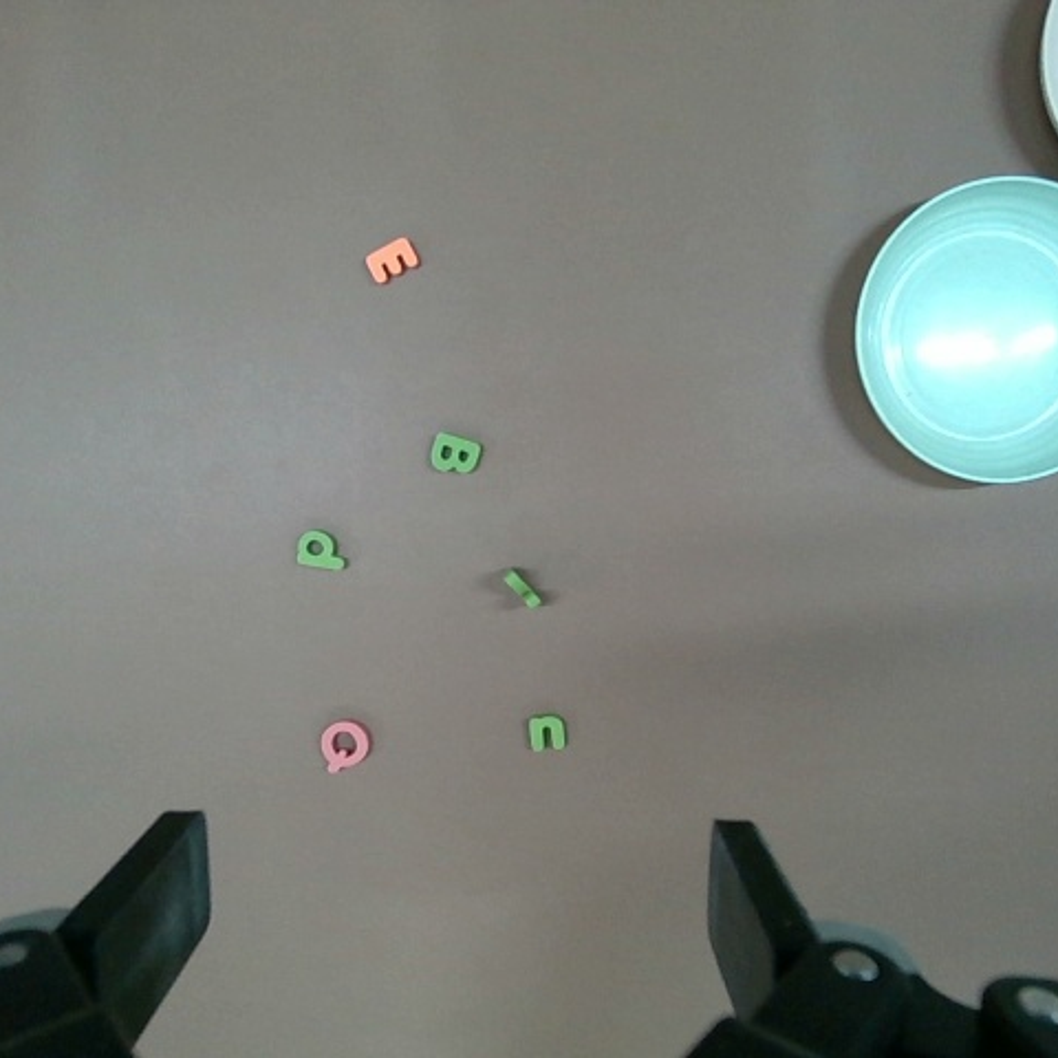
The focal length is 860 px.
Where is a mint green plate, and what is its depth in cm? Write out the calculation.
Pixel: (1008, 314)
Opposite edges: (1006, 177), (1006, 481)
Apparent span = 481 - 177 = 304 px
True span: about 19.7 cm
Distance from the camera = focal length * true span / apparent span = 860 * 19.7 / 304 = 55.7 cm
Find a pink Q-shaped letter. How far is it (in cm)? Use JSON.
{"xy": [338, 759], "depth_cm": 59.2}
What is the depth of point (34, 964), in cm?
10.5
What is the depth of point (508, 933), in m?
0.611
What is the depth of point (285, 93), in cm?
56.6
